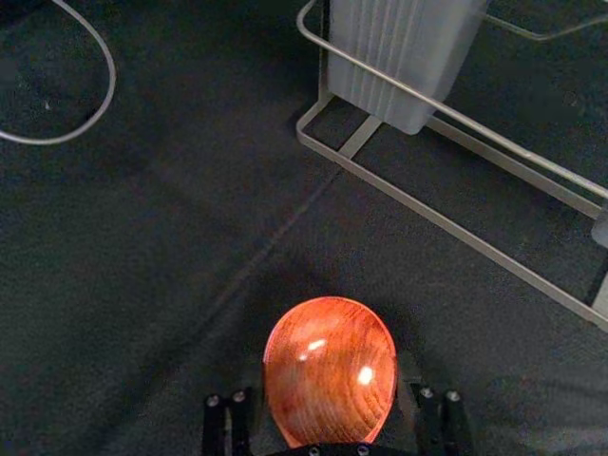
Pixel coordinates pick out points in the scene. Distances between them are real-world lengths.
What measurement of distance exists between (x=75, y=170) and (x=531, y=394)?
293mm

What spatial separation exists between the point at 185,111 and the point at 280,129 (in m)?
0.068

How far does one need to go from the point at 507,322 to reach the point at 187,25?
307 millimetres

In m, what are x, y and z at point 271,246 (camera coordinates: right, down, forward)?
(-0.019, 0.010, 0.218)

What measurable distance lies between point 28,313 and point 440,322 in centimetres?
22.7

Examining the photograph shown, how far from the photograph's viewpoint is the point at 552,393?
0.603 feet

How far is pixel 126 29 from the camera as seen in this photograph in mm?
293

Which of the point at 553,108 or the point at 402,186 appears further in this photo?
the point at 553,108

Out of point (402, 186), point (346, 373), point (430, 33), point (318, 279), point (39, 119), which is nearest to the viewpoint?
point (430, 33)

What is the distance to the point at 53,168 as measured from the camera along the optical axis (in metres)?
0.241

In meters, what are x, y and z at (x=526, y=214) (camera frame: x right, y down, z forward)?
(0.134, -0.009, 0.223)

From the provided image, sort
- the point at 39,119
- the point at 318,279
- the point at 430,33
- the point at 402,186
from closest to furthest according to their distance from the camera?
the point at 430,33 → the point at 318,279 → the point at 402,186 → the point at 39,119

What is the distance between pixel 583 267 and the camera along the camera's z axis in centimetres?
20.8

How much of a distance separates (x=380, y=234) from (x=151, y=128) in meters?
0.168

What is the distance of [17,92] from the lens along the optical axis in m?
0.267

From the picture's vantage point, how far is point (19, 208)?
0.231 m

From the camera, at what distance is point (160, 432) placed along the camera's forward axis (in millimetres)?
183

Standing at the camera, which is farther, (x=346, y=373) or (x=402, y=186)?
(x=402, y=186)

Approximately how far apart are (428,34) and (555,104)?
0.564 feet

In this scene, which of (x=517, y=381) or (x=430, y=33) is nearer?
(x=430, y=33)

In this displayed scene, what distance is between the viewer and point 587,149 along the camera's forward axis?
24.5cm

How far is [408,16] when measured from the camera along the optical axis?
0.146 m

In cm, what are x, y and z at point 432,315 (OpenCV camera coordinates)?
(6.9, 4.7, 20.0)
